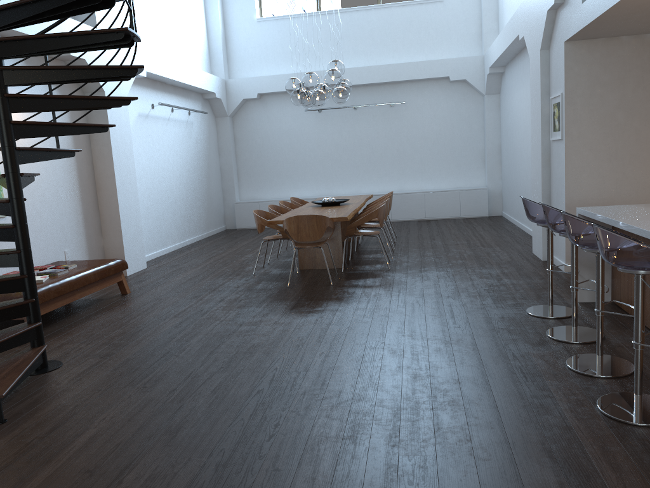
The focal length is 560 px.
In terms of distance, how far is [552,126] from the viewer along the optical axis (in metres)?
6.62

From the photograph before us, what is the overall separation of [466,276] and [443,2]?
7723mm

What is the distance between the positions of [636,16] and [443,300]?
308 centimetres

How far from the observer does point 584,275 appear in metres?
5.06

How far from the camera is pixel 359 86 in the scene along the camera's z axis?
1242cm

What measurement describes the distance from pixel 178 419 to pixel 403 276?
12.9ft

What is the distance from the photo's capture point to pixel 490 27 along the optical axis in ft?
37.9

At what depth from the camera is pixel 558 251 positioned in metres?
6.65

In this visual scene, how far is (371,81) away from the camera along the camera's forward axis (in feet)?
39.6

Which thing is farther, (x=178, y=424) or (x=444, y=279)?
(x=444, y=279)

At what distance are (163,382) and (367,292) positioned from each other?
271 centimetres

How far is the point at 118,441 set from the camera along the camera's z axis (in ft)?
9.99

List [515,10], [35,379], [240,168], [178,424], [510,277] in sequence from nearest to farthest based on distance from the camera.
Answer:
[178,424] → [35,379] → [510,277] → [515,10] → [240,168]

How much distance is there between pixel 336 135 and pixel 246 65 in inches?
101

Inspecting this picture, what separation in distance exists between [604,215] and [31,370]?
4420 mm

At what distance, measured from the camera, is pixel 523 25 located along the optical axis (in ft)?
24.8

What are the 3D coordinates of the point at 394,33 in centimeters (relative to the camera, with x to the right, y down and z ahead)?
(150, -454, 1213)

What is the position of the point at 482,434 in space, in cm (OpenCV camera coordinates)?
(80, 97, 286)

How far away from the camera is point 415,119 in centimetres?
1234

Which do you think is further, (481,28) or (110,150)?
(481,28)

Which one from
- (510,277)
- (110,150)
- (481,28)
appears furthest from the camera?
(481,28)

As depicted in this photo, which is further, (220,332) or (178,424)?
(220,332)

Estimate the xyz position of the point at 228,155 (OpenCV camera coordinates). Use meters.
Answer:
(-2.19, -2.01, 12.80)
